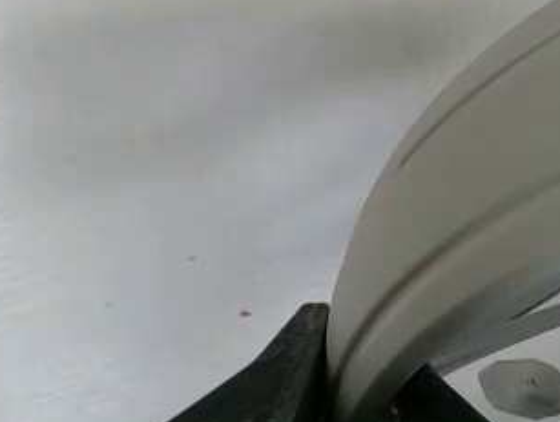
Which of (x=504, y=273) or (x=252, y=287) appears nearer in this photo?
(x=504, y=273)

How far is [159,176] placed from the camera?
1.232 feet

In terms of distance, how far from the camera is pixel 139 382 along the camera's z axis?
1.276ft

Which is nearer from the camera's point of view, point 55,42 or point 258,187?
point 55,42

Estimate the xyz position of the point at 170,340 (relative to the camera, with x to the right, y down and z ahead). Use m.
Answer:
(-0.057, 0.069, 0.391)

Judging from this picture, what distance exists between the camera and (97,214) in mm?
369

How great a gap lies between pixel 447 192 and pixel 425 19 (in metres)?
0.344

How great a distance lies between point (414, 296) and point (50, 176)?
0.988 ft

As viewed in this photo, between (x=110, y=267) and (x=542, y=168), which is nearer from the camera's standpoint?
(x=542, y=168)

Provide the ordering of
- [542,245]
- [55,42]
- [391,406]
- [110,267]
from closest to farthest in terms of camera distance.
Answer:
1. [542,245]
2. [391,406]
3. [55,42]
4. [110,267]

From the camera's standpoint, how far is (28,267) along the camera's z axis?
14.29 inches

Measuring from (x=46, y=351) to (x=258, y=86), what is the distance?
17.1cm

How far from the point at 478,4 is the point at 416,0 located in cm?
4.2

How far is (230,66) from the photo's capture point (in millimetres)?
378

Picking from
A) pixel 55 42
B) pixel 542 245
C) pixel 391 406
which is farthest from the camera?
pixel 55 42

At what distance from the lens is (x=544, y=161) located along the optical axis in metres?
0.075

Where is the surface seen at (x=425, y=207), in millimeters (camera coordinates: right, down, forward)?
(19, 0, 91)

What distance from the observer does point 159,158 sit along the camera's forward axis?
14.73 inches

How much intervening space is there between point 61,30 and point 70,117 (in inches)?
1.57

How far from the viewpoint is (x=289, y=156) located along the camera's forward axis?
395 mm

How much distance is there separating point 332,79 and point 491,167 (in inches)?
12.66

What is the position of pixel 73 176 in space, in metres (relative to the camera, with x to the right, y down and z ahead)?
(-0.098, -0.016, 0.363)

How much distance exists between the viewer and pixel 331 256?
1.355 feet
